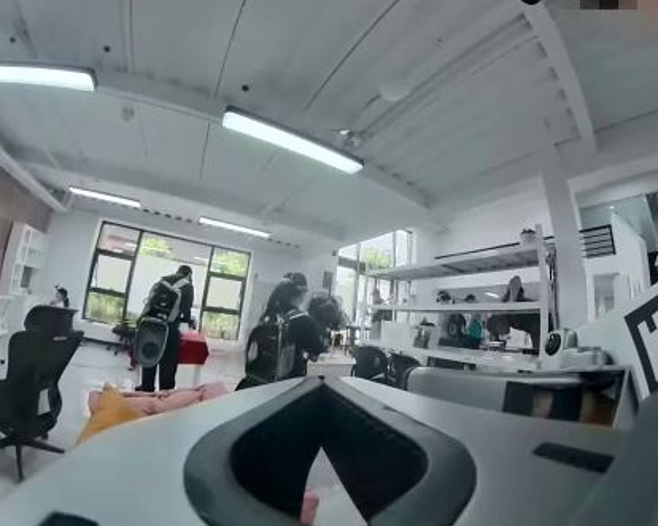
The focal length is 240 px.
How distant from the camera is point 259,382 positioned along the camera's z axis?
4.408 ft

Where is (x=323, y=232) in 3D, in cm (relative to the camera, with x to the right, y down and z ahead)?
(-10.1, -55.7, 438.8)

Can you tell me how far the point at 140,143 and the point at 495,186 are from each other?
13.443 ft

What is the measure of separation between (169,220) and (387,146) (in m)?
4.840

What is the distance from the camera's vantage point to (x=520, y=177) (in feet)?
6.796

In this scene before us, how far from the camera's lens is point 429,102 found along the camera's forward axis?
1.647 m

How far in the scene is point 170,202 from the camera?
3919 millimetres

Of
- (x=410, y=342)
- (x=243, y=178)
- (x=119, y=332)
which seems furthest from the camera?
(x=119, y=332)

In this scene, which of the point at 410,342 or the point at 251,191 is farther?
the point at 251,191

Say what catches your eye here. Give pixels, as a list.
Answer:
- pillow (110,412)

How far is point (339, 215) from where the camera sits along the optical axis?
13.066 feet

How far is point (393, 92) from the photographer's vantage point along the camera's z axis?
4.216ft

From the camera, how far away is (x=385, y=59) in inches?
52.20

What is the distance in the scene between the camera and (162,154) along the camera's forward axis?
8.015 feet

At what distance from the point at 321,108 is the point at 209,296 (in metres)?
4.860

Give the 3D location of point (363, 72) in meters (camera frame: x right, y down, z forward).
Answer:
(0.259, -1.369, 1.450)

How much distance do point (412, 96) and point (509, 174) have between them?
1.451 meters

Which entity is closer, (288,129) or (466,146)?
(288,129)
